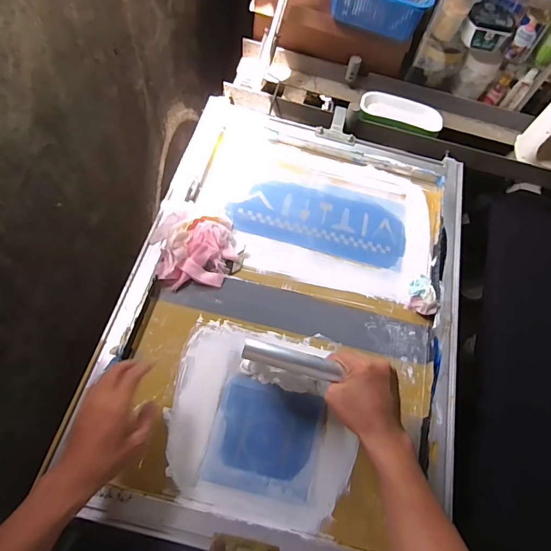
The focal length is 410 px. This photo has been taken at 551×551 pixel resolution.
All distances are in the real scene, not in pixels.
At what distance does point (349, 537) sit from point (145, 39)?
4.218ft

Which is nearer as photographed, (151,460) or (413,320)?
(151,460)

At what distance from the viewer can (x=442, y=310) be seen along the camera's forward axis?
0.682 meters

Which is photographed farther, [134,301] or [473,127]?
[473,127]

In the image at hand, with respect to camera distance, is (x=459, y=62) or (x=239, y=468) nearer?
(x=239, y=468)

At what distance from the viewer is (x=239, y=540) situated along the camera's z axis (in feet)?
1.673

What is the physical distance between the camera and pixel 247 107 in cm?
86.6

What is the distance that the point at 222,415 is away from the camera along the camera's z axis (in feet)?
1.966

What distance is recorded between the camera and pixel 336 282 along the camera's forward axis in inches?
28.80

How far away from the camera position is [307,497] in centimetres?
56.2

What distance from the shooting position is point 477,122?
0.972 meters

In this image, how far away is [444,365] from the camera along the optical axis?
64.4cm

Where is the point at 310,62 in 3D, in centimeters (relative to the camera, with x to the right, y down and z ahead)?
(8.1, -49.5, 94.9)

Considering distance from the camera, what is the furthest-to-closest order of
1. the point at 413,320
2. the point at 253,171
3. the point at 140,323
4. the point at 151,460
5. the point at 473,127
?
the point at 473,127 > the point at 253,171 > the point at 413,320 > the point at 140,323 > the point at 151,460

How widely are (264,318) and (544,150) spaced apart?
718mm

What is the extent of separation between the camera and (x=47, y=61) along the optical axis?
2.645 ft

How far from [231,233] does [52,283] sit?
1.888 ft

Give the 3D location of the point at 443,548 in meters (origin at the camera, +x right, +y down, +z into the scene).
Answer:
(0.168, 0.272, 0.400)

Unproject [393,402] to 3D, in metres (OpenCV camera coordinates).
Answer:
(0.138, 0.147, 0.469)

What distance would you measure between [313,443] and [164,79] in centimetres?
130.4

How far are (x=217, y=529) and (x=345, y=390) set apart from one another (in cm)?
24.3

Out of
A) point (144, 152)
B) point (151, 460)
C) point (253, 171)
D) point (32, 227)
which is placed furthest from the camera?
point (144, 152)

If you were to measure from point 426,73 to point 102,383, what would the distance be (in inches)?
36.36
